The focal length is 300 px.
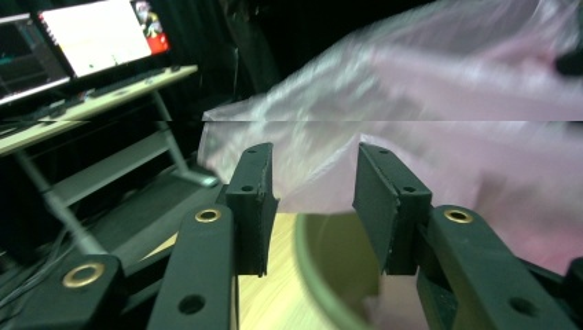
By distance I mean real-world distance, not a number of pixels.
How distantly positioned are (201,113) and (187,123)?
0.124 m

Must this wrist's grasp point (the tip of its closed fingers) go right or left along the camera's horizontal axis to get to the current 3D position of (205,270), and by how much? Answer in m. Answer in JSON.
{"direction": "left", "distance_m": 0.026}

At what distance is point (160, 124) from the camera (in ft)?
6.854

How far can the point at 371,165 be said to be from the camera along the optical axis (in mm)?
95

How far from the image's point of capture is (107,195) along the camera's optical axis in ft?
6.888

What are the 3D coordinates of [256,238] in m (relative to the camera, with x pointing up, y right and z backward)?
(-0.020, -0.009, -0.080)

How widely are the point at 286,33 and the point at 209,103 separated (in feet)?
3.411

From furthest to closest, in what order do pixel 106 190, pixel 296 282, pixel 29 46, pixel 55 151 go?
pixel 106 190, pixel 55 151, pixel 29 46, pixel 296 282

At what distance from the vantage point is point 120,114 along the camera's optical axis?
2.010 meters

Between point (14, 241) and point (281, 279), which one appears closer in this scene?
point (281, 279)

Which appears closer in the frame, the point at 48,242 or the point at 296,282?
the point at 296,282

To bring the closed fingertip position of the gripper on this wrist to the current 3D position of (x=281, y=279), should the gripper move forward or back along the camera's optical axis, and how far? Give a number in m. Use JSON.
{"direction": "forward", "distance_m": 0.305}

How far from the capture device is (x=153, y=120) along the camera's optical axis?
7.078 ft

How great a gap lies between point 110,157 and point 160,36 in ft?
2.866

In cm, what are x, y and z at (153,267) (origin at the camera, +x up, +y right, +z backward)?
(-2.3, -3.1, -6.7)

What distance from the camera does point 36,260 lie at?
1.747m

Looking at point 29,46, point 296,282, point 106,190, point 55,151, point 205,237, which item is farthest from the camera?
point 106,190

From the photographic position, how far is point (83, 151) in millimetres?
1885

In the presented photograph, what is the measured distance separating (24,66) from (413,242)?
2.119 m

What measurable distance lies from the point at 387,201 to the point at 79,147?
224.9 centimetres

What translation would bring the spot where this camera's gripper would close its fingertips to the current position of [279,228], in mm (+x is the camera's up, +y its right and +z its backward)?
(-101, -30, -398)

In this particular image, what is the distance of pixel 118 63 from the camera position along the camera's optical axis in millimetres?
1853

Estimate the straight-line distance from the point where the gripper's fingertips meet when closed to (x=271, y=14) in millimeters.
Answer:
1486

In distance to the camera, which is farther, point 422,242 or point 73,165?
point 73,165

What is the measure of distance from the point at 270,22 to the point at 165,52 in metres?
1.061

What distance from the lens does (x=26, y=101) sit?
1.574 metres

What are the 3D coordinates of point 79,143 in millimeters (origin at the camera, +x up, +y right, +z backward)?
(137, -1337, -1862)
